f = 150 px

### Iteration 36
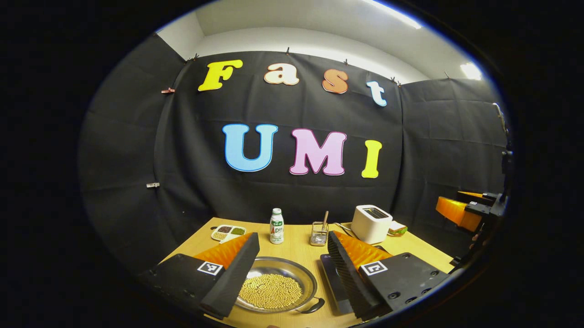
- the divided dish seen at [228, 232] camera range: 24.2 inches

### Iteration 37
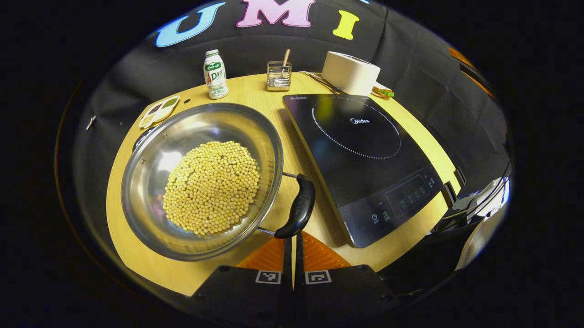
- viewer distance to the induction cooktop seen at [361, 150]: 8.6 inches
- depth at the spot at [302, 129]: 9.3 inches
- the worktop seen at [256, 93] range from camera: 16.1 inches

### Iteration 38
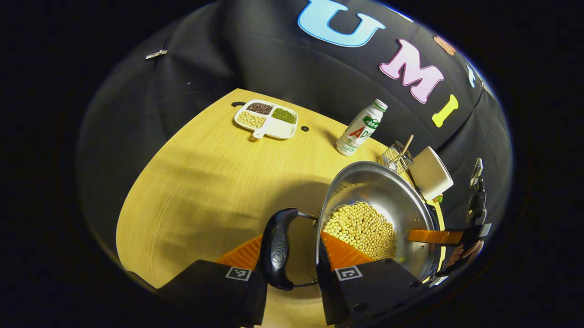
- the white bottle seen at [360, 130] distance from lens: 13.3 inches
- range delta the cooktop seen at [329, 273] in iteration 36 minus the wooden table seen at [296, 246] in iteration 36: -9.5 inches
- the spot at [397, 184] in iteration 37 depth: 7.2 inches
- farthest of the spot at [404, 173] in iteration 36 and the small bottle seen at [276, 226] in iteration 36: the spot at [404, 173] in iteration 36
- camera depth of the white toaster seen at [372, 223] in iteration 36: 20.3 inches
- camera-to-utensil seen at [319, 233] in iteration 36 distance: 23.3 inches
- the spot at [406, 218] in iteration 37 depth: 6.0 inches
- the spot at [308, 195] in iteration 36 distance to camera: 34.9 inches
